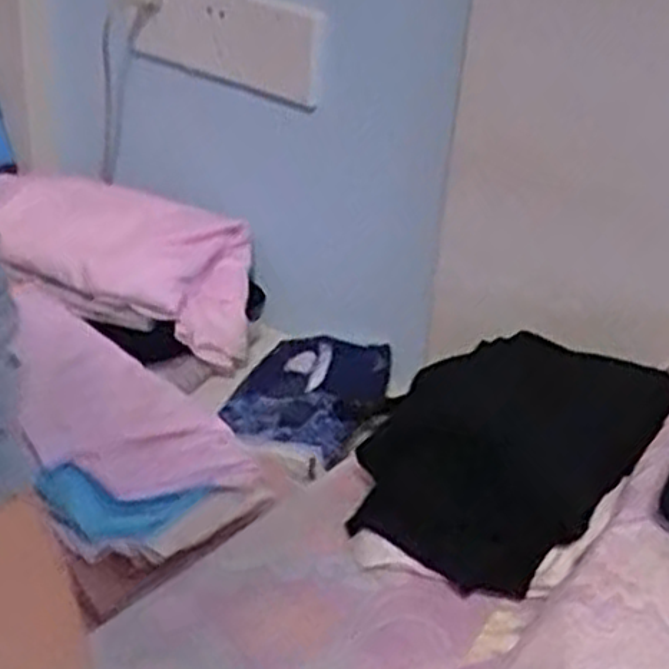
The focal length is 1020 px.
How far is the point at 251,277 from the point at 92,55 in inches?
10.44

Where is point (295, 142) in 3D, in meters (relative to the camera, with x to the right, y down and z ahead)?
(-0.035, -0.174, 0.936)

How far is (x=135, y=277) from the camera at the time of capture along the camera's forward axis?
93.5 cm

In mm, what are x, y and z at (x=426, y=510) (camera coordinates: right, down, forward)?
(57, 110, 629)

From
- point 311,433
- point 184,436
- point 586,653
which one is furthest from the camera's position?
point 311,433

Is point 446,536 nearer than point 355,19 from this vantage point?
Yes

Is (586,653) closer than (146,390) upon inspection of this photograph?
Yes

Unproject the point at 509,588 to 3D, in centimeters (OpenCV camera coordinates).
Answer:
(10.4, 15.1, 59.9)

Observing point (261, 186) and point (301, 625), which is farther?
point (261, 186)

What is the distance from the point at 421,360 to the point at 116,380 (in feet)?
0.88

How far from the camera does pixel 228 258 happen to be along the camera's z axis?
98.1 centimetres

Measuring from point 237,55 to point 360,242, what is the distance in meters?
0.20

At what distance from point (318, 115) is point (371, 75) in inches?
2.97

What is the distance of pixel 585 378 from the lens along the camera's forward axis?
69.8cm

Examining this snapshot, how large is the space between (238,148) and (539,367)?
41.3 centimetres

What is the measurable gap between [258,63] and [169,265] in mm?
200

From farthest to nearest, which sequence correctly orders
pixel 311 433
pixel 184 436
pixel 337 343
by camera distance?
pixel 337 343, pixel 311 433, pixel 184 436

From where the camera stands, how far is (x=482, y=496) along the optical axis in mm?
628

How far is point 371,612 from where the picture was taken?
597mm

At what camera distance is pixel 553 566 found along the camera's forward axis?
0.59 meters

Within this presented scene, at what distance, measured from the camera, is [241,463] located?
2.513 ft

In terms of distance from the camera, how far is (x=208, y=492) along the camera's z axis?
0.74 m

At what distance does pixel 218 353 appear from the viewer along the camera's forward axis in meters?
0.93
